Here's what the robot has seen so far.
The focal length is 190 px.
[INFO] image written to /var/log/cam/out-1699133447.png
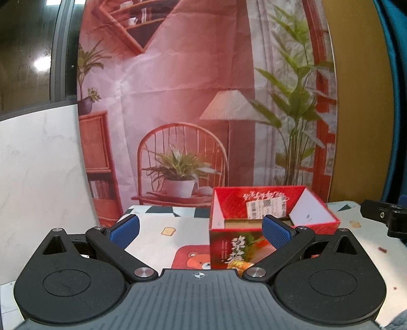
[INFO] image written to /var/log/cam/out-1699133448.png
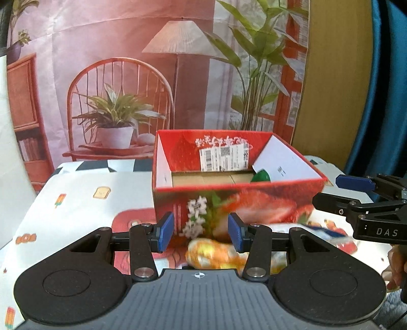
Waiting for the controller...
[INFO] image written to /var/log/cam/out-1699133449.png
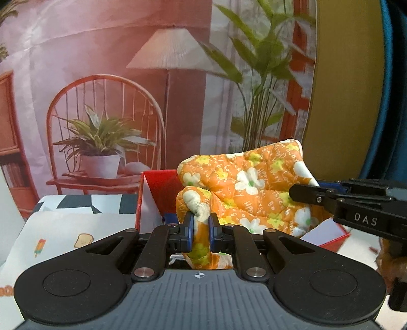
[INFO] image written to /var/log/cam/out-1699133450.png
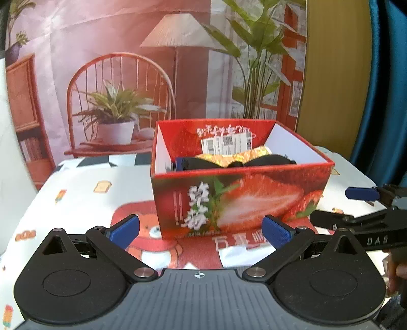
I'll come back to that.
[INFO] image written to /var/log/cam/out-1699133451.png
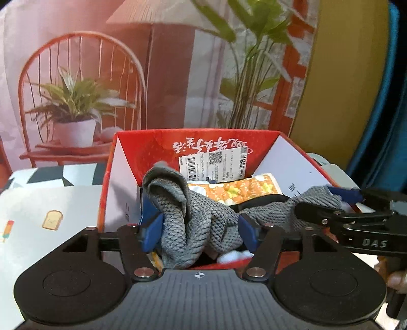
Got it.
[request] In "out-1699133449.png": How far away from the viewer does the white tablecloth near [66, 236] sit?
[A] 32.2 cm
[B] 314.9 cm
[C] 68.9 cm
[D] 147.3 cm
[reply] [A] 32.2 cm
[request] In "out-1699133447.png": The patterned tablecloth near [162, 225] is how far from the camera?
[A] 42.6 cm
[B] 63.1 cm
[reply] [B] 63.1 cm
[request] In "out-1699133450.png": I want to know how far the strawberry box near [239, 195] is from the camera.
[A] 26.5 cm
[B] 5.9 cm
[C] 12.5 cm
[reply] [A] 26.5 cm
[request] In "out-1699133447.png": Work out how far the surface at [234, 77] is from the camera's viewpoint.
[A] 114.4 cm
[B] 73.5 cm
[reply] [B] 73.5 cm
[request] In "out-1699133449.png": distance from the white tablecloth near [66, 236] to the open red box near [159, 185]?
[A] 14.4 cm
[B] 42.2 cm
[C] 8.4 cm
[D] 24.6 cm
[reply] [D] 24.6 cm
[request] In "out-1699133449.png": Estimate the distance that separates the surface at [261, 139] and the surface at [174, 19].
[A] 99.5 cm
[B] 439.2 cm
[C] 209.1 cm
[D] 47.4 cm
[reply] [D] 47.4 cm
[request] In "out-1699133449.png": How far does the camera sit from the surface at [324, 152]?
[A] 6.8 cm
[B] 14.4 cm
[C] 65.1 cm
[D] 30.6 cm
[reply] [C] 65.1 cm
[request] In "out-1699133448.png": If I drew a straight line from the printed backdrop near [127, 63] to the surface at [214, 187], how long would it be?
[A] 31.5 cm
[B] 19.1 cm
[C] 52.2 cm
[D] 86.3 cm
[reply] [C] 52.2 cm
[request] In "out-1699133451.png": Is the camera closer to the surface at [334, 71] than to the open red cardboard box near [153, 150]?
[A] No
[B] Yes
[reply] [A] No
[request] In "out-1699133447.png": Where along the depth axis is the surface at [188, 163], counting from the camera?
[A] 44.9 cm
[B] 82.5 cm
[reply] [B] 82.5 cm
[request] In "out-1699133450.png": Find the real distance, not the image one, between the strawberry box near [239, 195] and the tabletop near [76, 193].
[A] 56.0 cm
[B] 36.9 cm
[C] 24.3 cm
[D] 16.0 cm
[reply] [B] 36.9 cm
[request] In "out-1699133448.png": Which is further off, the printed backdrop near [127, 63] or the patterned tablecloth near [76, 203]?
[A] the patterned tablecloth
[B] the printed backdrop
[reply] [B] the printed backdrop
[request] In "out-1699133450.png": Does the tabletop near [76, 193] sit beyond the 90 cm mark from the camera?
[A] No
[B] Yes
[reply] [A] No
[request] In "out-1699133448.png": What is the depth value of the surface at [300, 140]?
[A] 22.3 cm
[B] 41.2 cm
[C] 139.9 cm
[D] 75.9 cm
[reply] [D] 75.9 cm
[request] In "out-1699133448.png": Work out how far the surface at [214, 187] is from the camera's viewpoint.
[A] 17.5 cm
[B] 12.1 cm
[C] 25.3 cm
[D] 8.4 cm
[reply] [C] 25.3 cm
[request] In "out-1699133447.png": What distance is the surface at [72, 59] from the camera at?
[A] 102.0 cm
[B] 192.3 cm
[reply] [A] 102.0 cm
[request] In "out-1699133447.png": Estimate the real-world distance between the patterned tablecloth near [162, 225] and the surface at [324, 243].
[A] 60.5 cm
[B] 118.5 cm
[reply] [A] 60.5 cm
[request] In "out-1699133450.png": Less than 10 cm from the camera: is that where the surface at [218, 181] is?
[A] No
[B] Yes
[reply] [A] No
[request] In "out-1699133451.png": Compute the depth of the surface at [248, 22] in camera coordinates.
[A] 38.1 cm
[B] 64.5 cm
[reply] [A] 38.1 cm
